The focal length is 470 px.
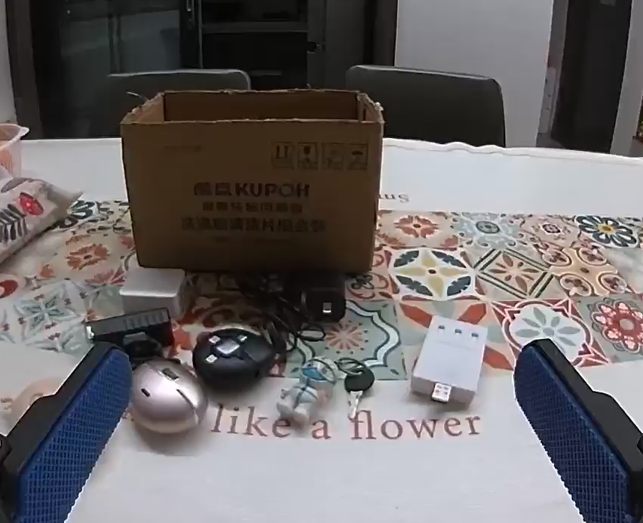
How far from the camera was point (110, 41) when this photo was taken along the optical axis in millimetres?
1560

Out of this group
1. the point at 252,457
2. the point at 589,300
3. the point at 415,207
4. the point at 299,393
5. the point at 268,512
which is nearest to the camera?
the point at 268,512

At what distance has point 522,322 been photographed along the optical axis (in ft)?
1.27

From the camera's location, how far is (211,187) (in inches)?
15.57

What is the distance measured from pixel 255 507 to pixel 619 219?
1.971 ft

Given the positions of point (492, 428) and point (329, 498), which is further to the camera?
point (492, 428)

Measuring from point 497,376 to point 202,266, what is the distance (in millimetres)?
284

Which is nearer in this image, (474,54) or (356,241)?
(356,241)

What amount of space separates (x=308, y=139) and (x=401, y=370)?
0.656 ft

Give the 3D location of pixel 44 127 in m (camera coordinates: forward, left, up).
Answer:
(1.741, 1.240, 0.562)

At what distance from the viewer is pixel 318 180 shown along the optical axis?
39.5 centimetres

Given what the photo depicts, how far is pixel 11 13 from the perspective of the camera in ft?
4.48

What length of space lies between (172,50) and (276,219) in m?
1.50

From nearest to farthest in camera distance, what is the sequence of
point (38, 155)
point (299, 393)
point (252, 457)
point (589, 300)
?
point (252, 457) → point (299, 393) → point (589, 300) → point (38, 155)

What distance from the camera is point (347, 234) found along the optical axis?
42.4 centimetres

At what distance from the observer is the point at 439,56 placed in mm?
1480

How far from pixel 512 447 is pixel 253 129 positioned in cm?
31.2

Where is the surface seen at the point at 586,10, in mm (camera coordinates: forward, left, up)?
(2752, -2056, 1862)

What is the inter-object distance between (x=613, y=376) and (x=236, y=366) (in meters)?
0.30

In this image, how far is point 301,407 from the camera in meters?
0.29

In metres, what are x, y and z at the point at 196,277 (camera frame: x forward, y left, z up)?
(0.440, 0.121, -0.017)

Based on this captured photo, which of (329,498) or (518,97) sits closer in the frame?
(329,498)

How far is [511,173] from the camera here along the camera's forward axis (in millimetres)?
706
